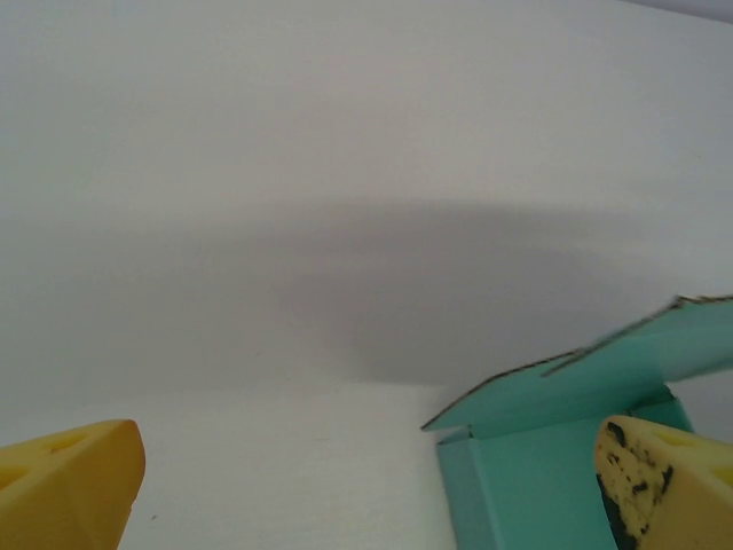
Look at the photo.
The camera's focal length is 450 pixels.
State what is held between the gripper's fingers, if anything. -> Nothing.
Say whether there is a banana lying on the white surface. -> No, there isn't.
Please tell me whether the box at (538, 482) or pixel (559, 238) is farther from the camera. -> pixel (559, 238)
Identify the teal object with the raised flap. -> It is an open box that looks like cardboard.
